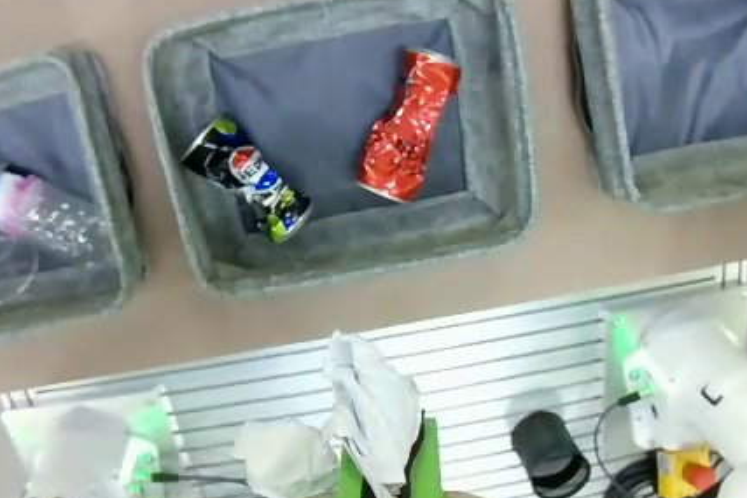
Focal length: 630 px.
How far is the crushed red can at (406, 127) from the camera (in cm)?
51.2
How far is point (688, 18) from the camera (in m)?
0.507
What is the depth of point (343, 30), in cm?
50.3
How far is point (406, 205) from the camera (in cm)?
56.7
